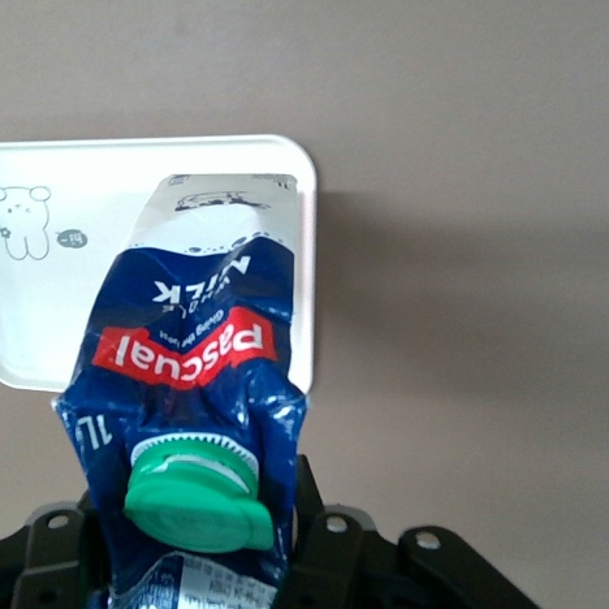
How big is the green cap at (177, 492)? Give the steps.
Actual size ≈ 3.0 cm
Opposite edges: (129, 486), (263, 505)
Size in the image = sqrt((263 - 129)^2 + (505 - 486)^2) = 135 px
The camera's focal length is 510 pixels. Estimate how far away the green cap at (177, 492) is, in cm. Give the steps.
Distance from the camera = focal length * actual size / size in the image = 510 * 3.0 / 135 = 11.3 cm
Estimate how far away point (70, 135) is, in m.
0.397
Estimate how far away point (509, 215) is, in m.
0.350
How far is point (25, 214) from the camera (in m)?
0.427
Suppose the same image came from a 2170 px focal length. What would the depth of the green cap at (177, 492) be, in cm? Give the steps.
Distance from the camera = focal length * actual size / size in the image = 2170 * 3.0 / 135 = 48.2 cm
